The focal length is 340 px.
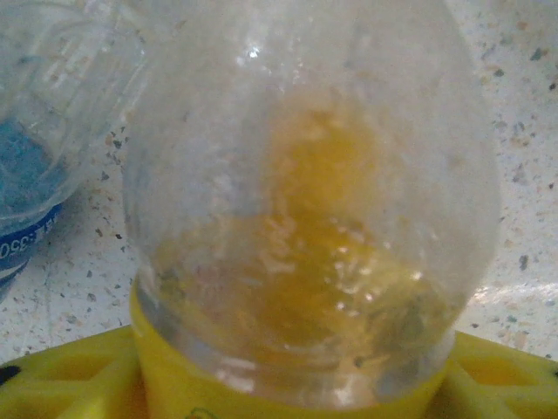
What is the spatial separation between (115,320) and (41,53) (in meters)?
0.09

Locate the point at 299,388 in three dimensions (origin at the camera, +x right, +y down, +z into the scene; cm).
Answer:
(0.3, 2.8, 5.2)

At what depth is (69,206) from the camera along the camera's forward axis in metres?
0.11

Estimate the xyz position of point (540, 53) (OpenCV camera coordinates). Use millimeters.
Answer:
(62, -37, 79)

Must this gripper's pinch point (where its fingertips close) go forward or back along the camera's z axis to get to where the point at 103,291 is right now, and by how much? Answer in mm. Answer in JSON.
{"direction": "forward", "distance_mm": 26}

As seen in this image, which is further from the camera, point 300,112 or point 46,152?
point 46,152

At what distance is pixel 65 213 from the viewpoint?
11.4 cm

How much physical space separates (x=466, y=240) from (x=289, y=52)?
68 mm

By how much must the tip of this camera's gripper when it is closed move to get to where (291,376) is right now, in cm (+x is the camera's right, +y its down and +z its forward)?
(0.1, -0.8, -3.9)

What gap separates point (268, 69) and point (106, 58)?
0.05 m

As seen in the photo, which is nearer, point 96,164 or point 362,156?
point 362,156

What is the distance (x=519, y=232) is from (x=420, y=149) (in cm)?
3.6

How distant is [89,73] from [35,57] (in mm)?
18

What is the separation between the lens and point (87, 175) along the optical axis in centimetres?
10.9

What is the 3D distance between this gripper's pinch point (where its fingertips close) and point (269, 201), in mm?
37

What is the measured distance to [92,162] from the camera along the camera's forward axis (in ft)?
0.35

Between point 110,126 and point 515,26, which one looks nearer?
point 515,26

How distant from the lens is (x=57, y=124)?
106 mm

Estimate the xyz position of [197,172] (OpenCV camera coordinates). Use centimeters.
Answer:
(-2.3, -1.0, 9.4)

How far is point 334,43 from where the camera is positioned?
0.08 meters

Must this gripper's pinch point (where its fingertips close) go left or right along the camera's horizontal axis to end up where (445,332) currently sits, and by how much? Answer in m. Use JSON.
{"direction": "right", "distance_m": 0.039}

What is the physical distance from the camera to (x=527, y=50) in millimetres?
79

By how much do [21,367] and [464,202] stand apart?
0.10 m

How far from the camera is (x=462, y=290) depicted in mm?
96

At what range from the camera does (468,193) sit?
0.09 metres
